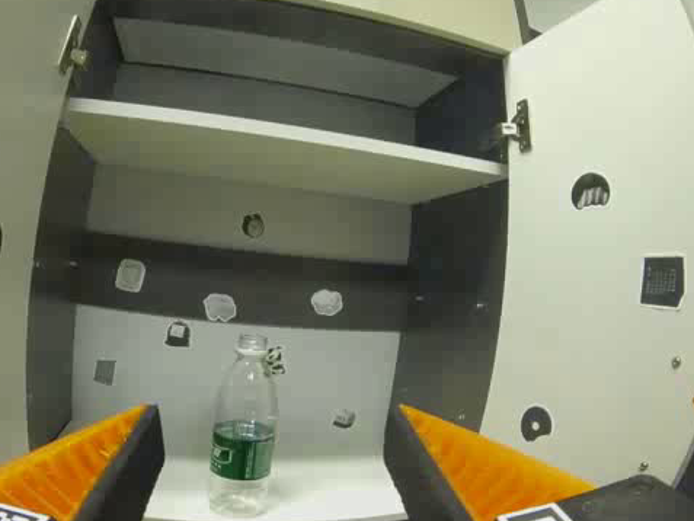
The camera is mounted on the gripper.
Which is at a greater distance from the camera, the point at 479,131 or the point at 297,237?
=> The point at 297,237
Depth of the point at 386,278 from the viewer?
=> 695 mm
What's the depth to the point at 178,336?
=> 609 mm
